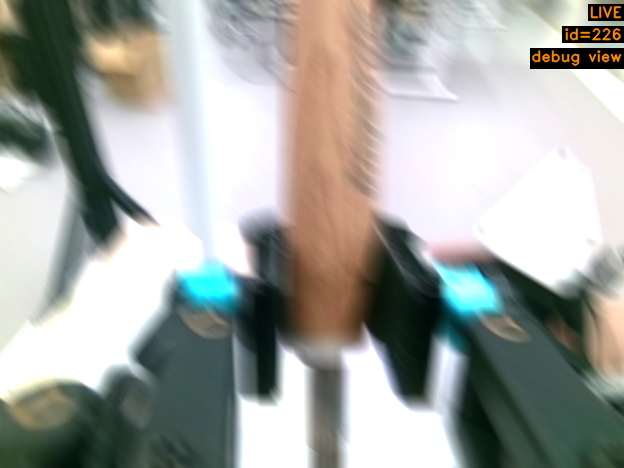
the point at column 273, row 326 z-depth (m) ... 0.08
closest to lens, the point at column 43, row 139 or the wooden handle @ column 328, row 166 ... wooden handle @ column 328, row 166
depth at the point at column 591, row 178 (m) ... 2.00
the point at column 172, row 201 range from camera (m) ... 1.72
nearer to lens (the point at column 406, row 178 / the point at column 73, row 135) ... point at column 73, row 135
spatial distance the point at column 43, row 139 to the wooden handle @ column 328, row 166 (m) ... 2.26
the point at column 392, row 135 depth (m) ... 2.25
